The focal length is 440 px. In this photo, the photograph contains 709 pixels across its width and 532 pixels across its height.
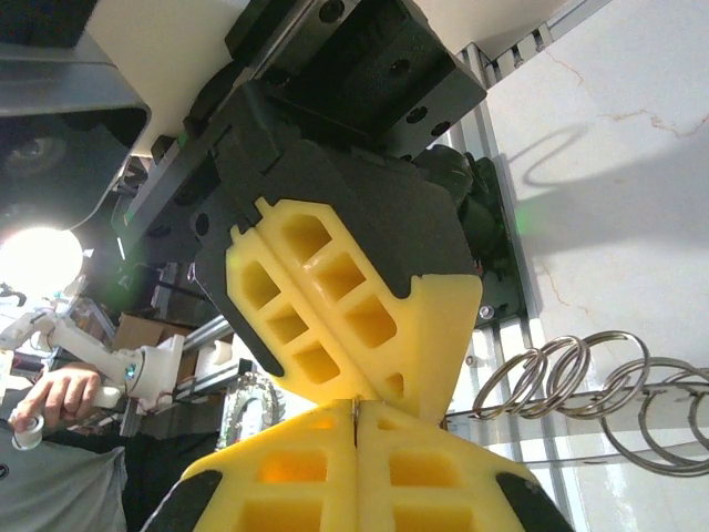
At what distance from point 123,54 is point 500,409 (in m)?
0.377

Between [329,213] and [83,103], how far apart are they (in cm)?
4.7

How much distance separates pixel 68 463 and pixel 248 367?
444 millimetres

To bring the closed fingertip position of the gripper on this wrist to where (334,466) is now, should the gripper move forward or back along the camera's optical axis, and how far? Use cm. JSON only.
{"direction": "back", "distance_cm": 2.8}

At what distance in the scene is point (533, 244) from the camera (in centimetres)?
42.3

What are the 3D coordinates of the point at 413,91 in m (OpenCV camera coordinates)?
(0.017, -0.048, 0.119)

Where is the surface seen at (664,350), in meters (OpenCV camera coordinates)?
(0.225, 0.061, 0.311)

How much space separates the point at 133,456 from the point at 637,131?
0.992 meters

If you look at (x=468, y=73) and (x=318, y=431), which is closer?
(x=318, y=431)

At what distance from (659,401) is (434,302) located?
0.303 metres

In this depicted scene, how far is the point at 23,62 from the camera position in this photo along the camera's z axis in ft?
0.210

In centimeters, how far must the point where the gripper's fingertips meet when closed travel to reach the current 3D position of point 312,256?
3.7

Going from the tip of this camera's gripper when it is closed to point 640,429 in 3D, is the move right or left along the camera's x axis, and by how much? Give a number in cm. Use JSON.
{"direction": "right", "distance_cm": 20.3}

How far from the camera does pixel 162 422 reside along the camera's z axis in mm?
1006

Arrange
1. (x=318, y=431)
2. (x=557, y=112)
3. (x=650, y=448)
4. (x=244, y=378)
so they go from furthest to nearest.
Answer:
(x=244, y=378), (x=557, y=112), (x=650, y=448), (x=318, y=431)

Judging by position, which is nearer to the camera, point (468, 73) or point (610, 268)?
point (468, 73)

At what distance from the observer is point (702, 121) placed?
347 mm

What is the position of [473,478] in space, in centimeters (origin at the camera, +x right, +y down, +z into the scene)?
(1.7, 3.1, 6.2)

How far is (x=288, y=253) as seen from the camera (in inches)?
3.89

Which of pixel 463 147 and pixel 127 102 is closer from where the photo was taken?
pixel 127 102

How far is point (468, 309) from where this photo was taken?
106 millimetres

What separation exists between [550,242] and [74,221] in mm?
401

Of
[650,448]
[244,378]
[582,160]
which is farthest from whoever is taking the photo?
[244,378]

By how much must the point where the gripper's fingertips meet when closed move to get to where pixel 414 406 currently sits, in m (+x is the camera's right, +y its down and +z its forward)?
(0.012, -0.003, 0.001)

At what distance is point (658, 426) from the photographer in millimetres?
298

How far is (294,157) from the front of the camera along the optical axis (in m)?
0.091

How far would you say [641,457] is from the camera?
0.981 feet
